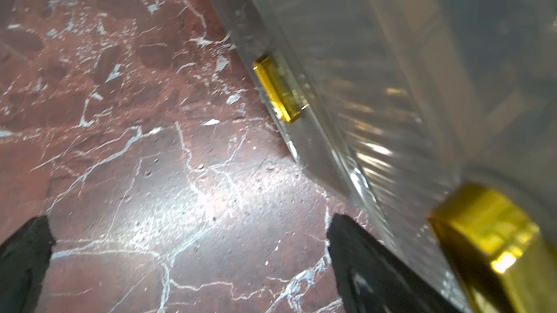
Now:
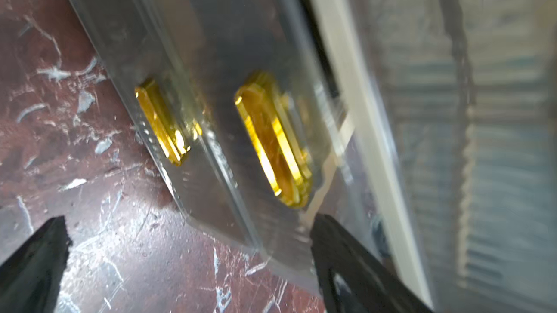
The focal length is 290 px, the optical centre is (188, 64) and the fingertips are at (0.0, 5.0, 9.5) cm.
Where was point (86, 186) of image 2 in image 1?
[219, 126]
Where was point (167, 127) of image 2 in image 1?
[280, 94]
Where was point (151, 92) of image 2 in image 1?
[265, 66]
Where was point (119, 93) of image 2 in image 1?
[244, 62]
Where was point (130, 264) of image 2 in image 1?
[248, 191]
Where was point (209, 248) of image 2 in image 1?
[321, 205]
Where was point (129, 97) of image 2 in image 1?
[250, 67]
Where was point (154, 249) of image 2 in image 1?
[269, 187]
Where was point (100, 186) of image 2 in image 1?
[229, 128]
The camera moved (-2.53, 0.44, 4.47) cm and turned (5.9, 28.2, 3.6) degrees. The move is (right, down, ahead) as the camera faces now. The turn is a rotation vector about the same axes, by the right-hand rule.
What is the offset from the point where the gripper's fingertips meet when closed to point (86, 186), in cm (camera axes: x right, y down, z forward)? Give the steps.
Same point in image 1: (219, 126)
Lens distortion: small, but non-square pixels can throw off triangulation
Estimated depth ≈ 19.1 cm
Right of the camera ≈ -6.7 cm
Down from the camera ≈ 7.6 cm
Offset = (right, down, depth) - fingertips = (-6.7, 7.6, 19.1) - (0.0, 5.0, 9.5) = (-6.7, 2.6, 9.6) cm
Is that point where the fingertips would close? no
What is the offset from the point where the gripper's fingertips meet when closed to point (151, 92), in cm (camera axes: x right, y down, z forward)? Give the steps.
Same point in image 1: (265, 66)
Lens distortion: small
With the camera's turn undone = (265, 66) rotated by (-5.9, -28.2, -3.6) degrees = (120, 96)
Shift in x = 120 - 151 = -31 px
Pixels from centre = 120 - 188 = -68 px
Depth = (focal length × move right - pixels from centre × move ahead) / shift = (290 × (-2.53) - (-68) × 4.47) / (-31) = (-733.7 - (-303.96)) / (-31) = -429.74 / (-31) = 13.9 cm
Right of the camera = (x - centre x) × depth / focal length = (151 - 188) × 13.9 / 290 = -1.8 cm
Down from the camera = (y - centre y) × depth / focal length = (92 - 64) × 13.9 / 290 = 1.3 cm
Offset = (right, down, depth) - fingertips = (-1.8, 1.3, 13.9) - (0.0, 5.0, 9.5) = (-1.8, -3.7, 4.4) cm
Is that point where the fingertips would close? no
